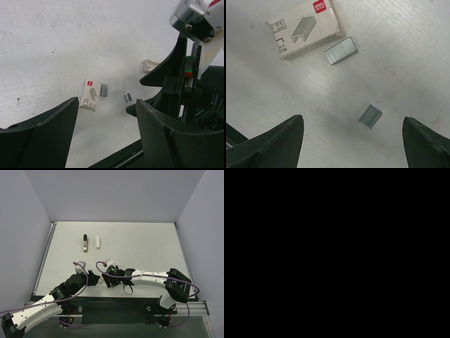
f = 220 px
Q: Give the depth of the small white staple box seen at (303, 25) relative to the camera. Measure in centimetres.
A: 16.8 centimeters.
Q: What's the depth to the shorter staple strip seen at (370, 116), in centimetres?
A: 18.8 centimeters.
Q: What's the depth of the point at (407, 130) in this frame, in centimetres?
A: 13.2 centimeters.
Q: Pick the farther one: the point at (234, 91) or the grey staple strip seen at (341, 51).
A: The point at (234, 91).
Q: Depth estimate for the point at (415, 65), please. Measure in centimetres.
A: 17.4 centimeters.
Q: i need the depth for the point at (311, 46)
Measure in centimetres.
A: 17.8 centimeters.
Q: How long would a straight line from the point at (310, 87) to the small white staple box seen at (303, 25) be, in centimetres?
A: 5.3 centimeters.
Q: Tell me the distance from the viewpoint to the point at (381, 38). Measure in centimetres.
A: 17.5 centimeters.
